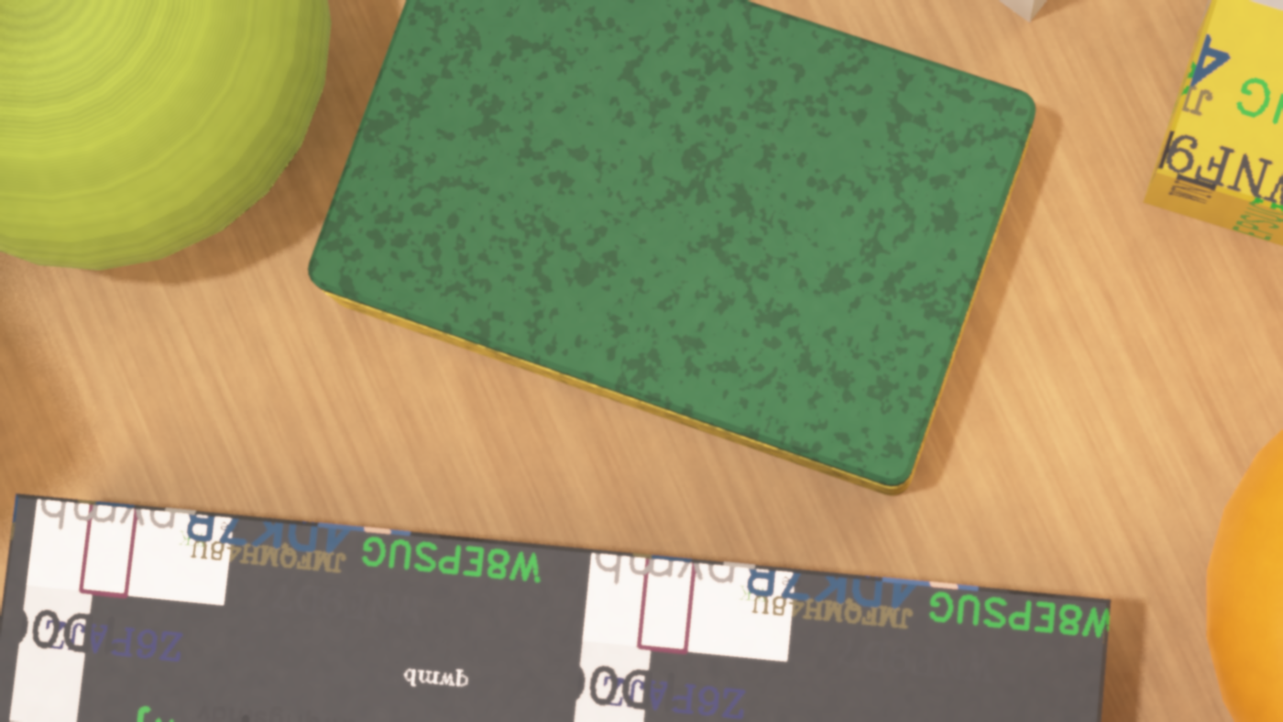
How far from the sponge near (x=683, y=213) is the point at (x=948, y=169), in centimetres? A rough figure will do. 5 cm
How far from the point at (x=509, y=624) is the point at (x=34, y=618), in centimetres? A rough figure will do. 8 cm
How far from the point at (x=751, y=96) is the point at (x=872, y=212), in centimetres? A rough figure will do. 3 cm
